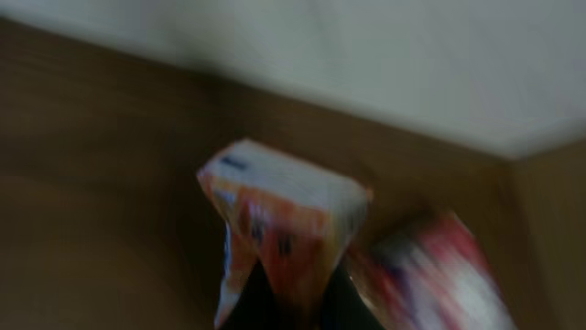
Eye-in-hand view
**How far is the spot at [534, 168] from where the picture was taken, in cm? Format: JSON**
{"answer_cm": 55.1}

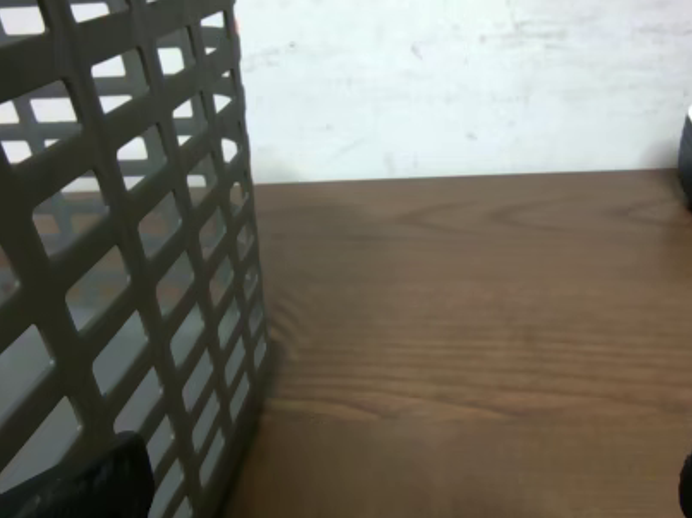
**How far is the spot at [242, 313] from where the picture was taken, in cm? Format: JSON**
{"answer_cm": 29.5}

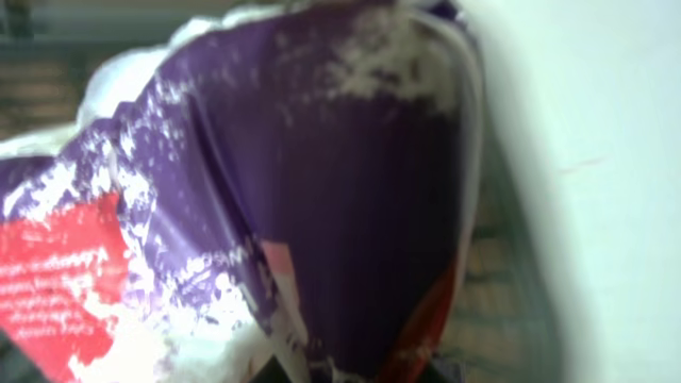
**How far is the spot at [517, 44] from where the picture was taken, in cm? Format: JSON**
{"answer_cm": 50.6}

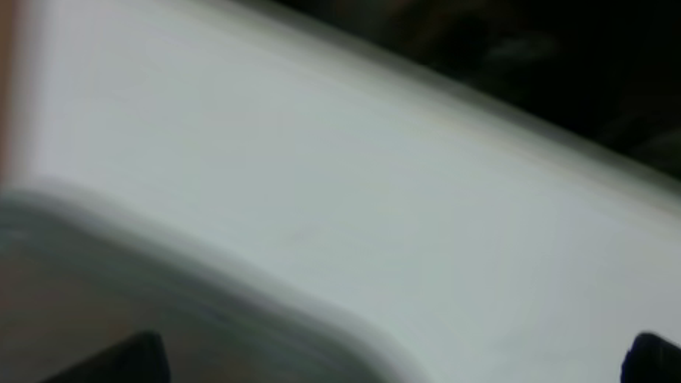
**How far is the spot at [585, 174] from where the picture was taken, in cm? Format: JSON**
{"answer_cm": 46.5}

